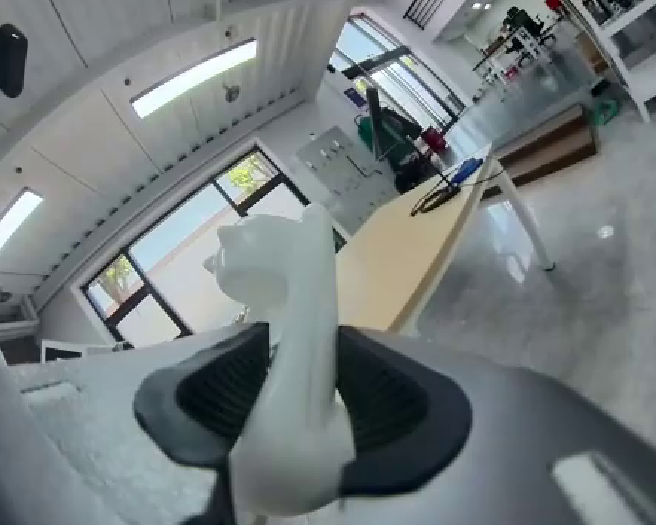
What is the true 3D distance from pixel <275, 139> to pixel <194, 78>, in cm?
192.7 cm
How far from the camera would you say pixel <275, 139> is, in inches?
118.5 in
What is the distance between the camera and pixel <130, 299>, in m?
2.500 m
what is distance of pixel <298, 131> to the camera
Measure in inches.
123.2 in
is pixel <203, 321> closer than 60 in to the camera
no
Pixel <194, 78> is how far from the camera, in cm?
116.0 cm
